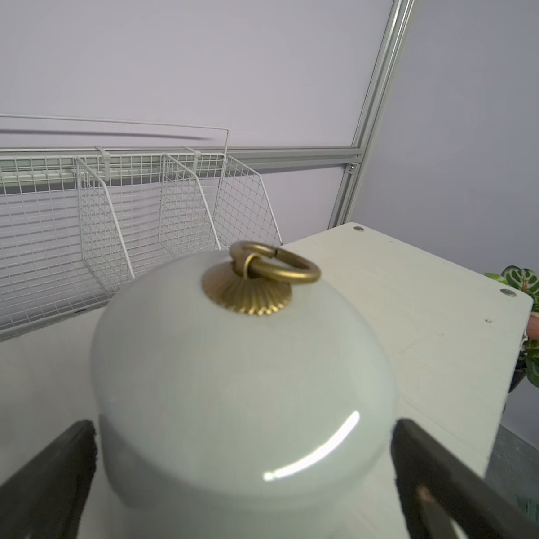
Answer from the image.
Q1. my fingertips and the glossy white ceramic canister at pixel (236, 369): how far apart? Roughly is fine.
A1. about 5 cm

